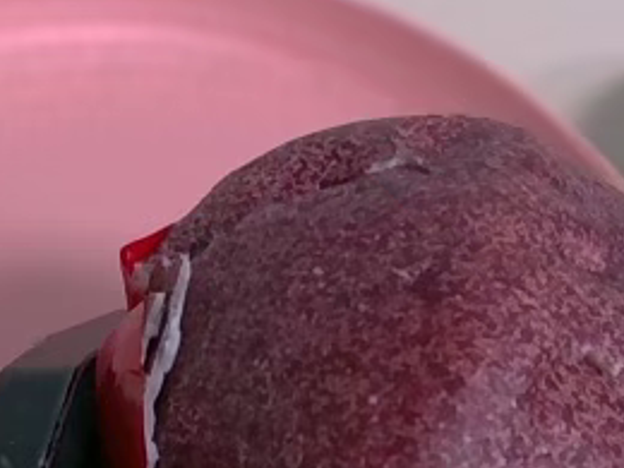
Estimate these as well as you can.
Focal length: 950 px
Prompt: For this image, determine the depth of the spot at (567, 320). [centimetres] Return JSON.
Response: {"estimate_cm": 7.0}

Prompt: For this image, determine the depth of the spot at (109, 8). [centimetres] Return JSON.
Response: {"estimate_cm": 22.0}

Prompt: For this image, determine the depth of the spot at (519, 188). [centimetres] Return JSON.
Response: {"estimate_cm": 7.9}

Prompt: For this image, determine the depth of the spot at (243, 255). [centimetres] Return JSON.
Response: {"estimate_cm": 7.5}

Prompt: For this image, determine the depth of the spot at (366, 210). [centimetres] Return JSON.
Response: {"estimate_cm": 7.5}

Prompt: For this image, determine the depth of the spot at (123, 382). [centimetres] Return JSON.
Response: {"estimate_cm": 7.3}

